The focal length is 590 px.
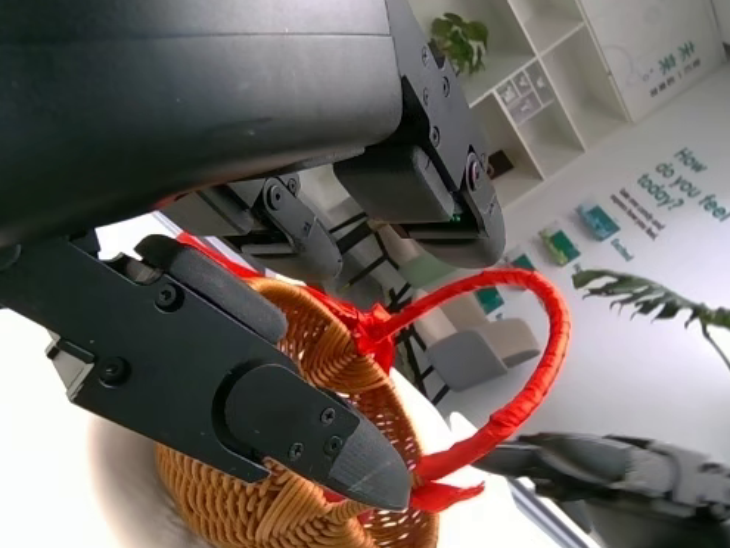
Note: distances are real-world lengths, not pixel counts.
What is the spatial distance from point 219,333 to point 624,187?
12.489 feet

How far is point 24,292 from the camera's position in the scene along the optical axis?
7.8cm

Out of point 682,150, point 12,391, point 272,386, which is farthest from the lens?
point 682,150

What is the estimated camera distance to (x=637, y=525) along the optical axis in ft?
0.795

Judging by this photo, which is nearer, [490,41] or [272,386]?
[272,386]

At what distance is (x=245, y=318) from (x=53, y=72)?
5.7 cm

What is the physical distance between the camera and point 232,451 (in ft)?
0.333

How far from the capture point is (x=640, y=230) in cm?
325.0

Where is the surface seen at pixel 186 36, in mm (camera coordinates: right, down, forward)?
(-19, -25, 63)

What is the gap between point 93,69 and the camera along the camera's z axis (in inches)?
2.30

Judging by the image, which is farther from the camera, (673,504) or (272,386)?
(673,504)

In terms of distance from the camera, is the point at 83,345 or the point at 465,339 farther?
the point at 465,339

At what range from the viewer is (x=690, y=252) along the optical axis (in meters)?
2.969

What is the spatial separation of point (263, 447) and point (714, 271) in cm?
324.9

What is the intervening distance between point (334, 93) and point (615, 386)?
3.034 m

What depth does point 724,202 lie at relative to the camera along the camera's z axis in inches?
118.19

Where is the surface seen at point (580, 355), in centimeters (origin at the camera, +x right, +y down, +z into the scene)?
(113.4, 43.2, 301.0)

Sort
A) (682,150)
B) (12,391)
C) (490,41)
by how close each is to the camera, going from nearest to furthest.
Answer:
(12,391) < (682,150) < (490,41)

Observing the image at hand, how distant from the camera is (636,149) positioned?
3622mm

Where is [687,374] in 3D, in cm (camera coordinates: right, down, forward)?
(149.4, 46.8, 260.5)

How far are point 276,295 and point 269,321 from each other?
229mm

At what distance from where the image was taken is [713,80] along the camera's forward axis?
352.9 cm
